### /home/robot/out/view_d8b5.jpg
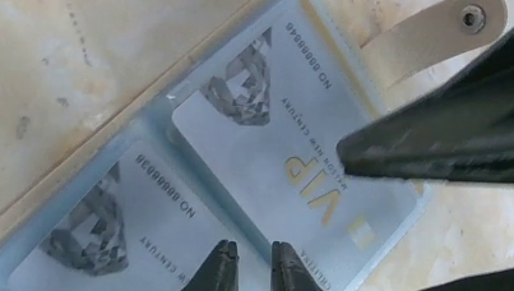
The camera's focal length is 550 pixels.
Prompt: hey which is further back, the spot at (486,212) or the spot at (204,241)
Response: The spot at (486,212).

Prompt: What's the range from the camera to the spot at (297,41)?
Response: About 17.7 centimeters.

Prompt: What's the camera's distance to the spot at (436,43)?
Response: About 21.1 centimeters.

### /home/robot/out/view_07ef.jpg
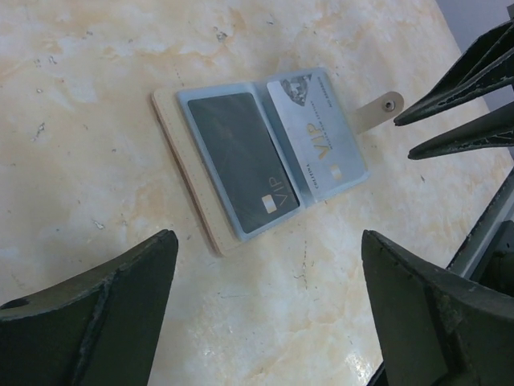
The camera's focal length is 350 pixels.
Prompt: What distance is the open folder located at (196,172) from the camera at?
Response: About 20.2 centimeters.

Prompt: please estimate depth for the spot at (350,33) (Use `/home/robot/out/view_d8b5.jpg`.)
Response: About 21.6 centimeters.

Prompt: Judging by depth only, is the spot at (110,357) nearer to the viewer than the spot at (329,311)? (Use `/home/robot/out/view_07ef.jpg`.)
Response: Yes.

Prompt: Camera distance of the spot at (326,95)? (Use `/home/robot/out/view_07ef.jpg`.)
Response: About 26.3 centimeters.

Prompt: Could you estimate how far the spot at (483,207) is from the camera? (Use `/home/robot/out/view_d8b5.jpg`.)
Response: About 25.6 centimeters.

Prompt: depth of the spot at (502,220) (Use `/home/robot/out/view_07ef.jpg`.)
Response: About 44.0 centimeters.

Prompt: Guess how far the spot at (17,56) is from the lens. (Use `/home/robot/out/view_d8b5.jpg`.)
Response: About 15.1 centimeters.

